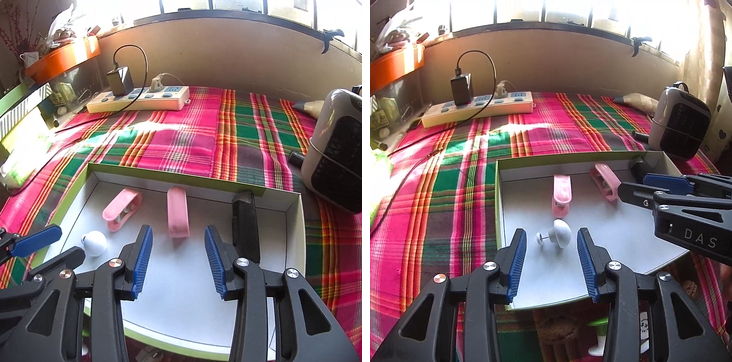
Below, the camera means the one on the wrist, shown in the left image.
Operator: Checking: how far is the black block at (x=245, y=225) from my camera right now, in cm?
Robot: 13.2 centimeters from the camera.
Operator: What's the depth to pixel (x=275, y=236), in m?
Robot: The depth is 0.146 meters.
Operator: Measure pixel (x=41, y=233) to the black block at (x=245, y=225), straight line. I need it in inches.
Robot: Close to 7.1 inches.
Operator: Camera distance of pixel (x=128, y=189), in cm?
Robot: 17.8 centimeters, roughly.
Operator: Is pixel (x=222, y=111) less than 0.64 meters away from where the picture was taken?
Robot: Yes
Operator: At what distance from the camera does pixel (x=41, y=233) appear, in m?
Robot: The camera is 0.112 meters from pixel (x=41, y=233).
